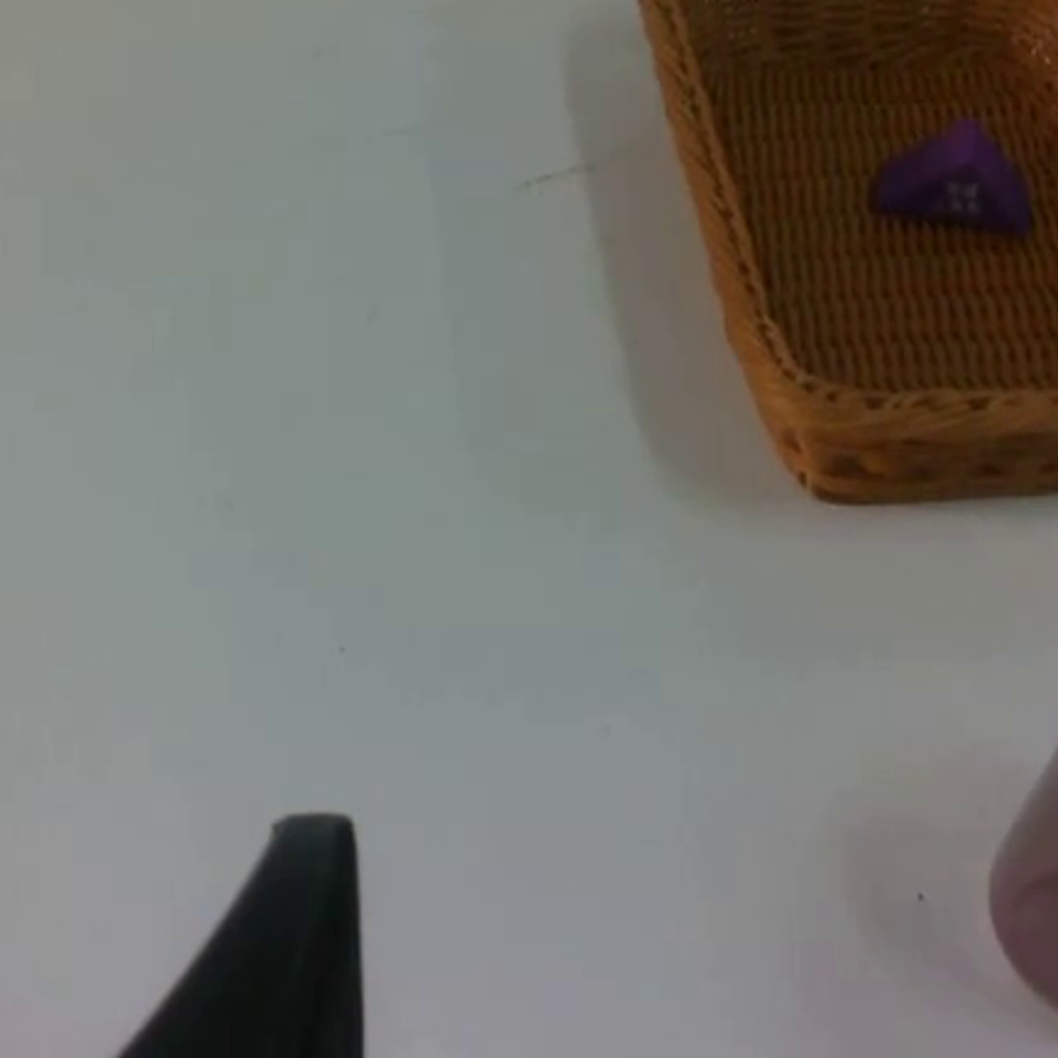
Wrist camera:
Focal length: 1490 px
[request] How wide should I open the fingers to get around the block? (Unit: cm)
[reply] Around 5.3 cm across.
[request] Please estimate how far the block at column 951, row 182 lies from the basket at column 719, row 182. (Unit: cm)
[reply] Approximately 10.9 cm.
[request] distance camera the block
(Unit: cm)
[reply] I'd say 58.5 cm.
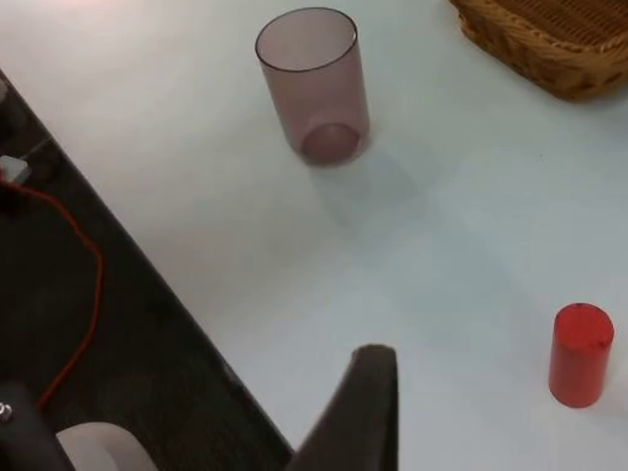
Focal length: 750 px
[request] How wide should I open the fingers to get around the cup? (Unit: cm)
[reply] Around 6.4 cm across.
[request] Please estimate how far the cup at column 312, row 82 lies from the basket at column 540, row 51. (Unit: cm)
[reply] Approximately 16.0 cm.
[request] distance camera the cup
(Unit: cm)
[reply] I'd say 48.9 cm.
